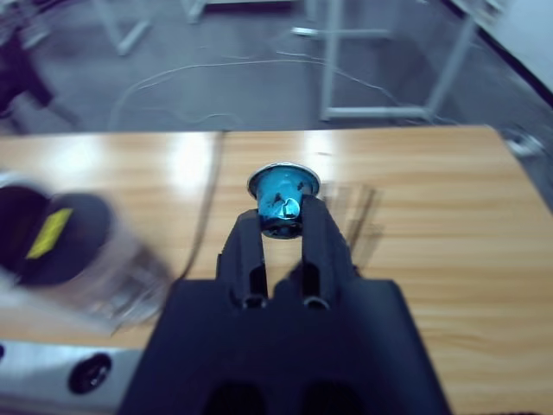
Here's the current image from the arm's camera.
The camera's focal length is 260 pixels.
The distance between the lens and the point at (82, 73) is 7.5 feet.
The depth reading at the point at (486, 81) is 6.7 feet.
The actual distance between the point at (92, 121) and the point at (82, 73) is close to 2.8 feet.
